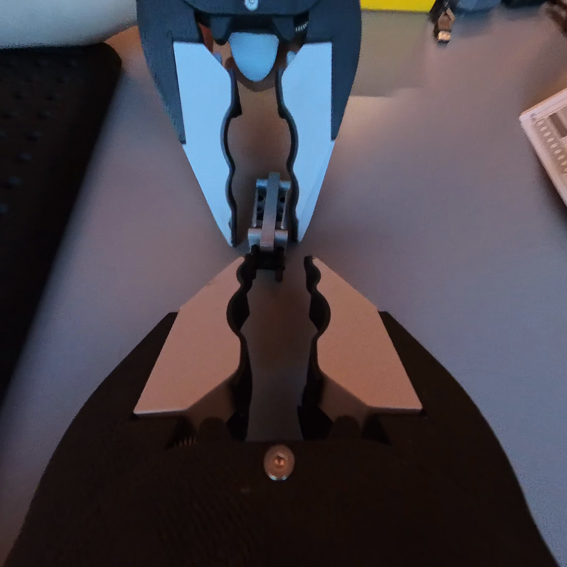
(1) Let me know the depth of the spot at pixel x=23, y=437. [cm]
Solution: 12.9 cm
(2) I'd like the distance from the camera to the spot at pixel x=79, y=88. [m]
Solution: 0.204 m
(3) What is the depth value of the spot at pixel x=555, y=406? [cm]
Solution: 14.5 cm
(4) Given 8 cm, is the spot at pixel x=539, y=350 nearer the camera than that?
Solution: no
